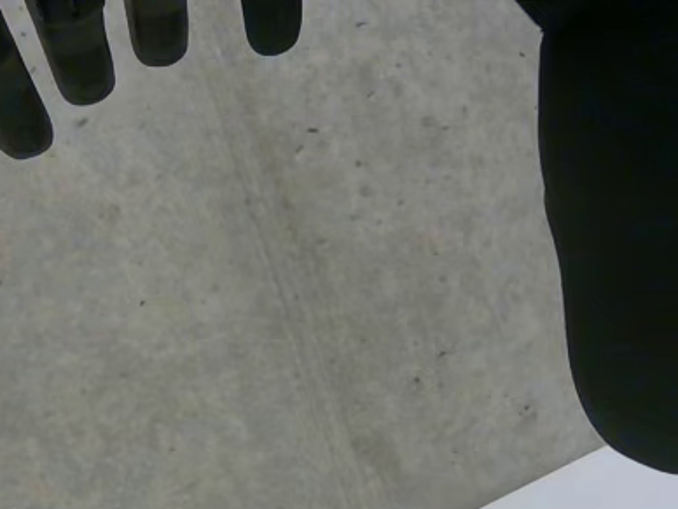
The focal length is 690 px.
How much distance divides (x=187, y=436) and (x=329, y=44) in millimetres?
408

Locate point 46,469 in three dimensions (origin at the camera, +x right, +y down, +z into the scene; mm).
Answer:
(-257, 188, 571)

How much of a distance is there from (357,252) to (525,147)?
0.234 metres

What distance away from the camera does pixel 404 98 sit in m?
0.731

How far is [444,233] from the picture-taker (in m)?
0.732

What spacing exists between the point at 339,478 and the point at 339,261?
0.706 ft

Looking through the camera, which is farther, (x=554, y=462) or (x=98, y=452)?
(x=554, y=462)

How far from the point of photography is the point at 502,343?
2.438 feet

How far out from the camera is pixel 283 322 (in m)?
0.661

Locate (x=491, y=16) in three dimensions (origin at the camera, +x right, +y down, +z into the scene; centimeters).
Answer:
(16.4, -25.6, 77.8)

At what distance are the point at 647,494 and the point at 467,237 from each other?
306mm

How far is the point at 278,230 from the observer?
0.669 m

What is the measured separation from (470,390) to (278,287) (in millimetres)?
236

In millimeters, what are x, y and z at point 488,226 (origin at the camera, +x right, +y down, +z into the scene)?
(159, -28, 751)

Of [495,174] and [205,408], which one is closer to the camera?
[205,408]

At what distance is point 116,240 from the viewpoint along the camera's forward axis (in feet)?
2.014

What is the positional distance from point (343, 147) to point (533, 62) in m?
0.254

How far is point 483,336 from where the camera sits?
2.416ft

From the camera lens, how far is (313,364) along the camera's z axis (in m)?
0.667

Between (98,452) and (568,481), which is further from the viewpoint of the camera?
(568,481)

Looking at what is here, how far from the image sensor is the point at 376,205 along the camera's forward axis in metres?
0.708
